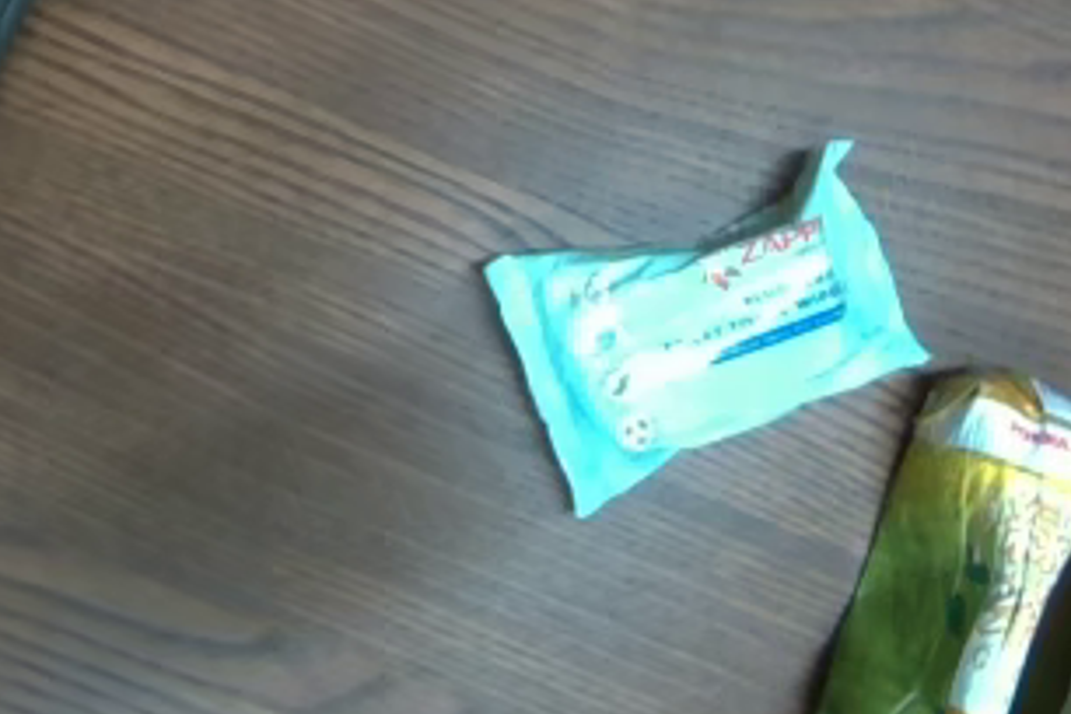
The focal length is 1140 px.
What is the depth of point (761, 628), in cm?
37.9
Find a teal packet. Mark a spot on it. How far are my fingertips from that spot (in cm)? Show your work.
Where the fingertips would meet: pixel (491, 660), depth ≈ 9.5 cm
Teal packet: pixel (680, 344), depth ≈ 35.0 cm
Ahead = object depth − fingertip depth = 35.0 − 9.5 = 25.5 cm
Right of the fingertips ≈ 5.6 cm
Down from the fingertips ≈ -0.7 cm
Distance = √(ahead² + right² + down²) = √(25.5² + 5.6² + (-0.7)²) = 26.1 cm
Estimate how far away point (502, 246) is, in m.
0.38
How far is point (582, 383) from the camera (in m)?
0.35
